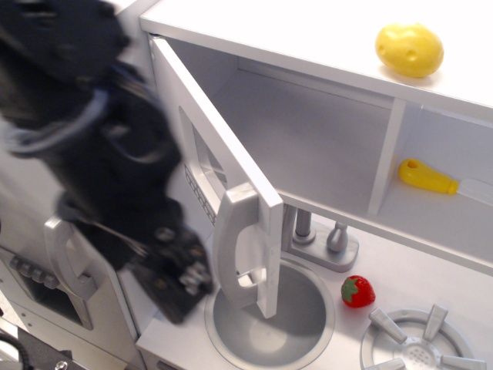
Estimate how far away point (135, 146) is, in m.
0.19
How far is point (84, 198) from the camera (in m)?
0.19
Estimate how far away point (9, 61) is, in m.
0.14
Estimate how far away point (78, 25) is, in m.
0.15
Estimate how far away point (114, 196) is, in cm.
19.2
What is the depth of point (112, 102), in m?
0.18
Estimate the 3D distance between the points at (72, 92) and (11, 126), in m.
0.03
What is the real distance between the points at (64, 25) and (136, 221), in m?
0.08
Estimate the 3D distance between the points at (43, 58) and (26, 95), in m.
0.01
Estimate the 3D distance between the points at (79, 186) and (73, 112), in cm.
3.0
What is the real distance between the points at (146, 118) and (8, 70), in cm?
5.7
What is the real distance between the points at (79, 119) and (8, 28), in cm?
3.8
